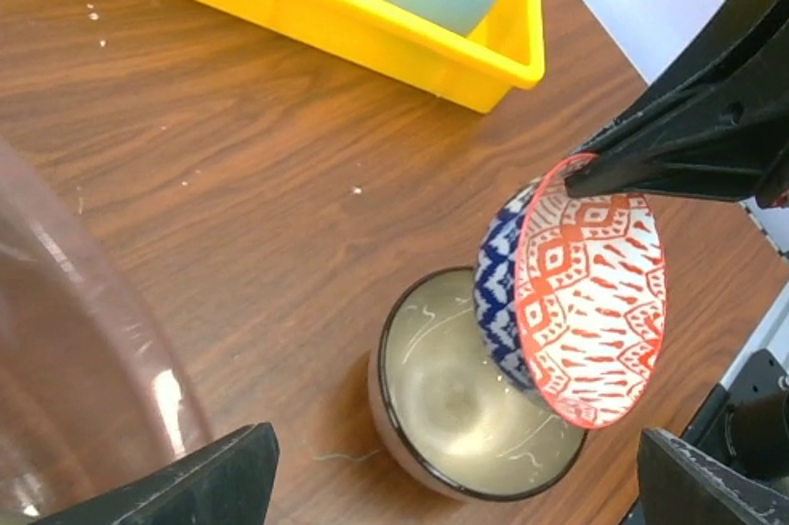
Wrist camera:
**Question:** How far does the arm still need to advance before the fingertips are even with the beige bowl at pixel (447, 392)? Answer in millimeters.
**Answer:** 156 mm

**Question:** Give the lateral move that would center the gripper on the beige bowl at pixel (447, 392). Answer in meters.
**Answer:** left: 0.017 m

